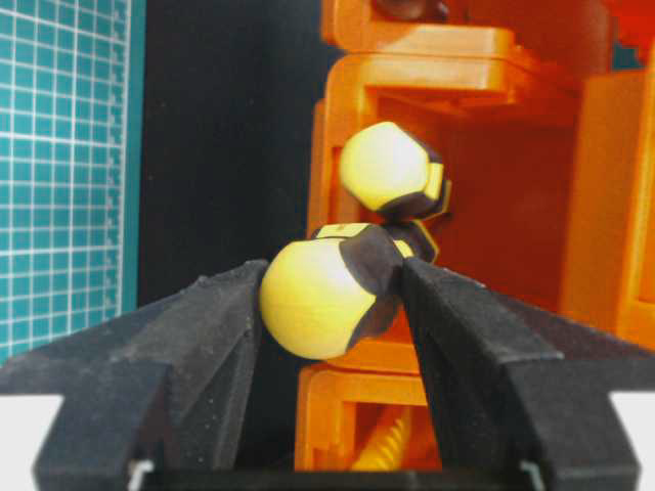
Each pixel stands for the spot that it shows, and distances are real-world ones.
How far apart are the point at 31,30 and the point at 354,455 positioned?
22.0cm

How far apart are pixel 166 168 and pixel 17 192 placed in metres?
0.089

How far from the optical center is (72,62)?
11.82 inches

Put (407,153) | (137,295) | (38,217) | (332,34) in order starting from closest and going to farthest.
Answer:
(407,153), (332,34), (38,217), (137,295)

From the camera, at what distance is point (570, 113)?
29.2cm

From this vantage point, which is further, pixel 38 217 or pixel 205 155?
pixel 205 155

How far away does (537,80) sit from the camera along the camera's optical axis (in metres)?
0.244

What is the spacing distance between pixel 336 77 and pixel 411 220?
0.176ft

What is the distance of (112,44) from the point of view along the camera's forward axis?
31.8cm

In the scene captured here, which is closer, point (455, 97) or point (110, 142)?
point (455, 97)

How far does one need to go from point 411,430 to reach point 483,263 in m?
0.099

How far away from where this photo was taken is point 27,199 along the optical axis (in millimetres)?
289

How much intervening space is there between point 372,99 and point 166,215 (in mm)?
175

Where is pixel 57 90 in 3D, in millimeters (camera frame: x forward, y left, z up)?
(296, 119, 73)

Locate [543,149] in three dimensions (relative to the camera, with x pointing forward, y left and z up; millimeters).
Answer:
(341, -113, 54)

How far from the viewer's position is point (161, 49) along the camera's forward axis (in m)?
0.345

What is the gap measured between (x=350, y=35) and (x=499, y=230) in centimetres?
17.7

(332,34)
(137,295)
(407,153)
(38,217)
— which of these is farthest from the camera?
(137,295)

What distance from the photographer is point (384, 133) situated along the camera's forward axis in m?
0.189

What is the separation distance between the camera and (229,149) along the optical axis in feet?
1.312

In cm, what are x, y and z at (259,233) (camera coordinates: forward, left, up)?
(43.3, 4.2, 1.4)

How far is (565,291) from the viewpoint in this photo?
0.208 meters
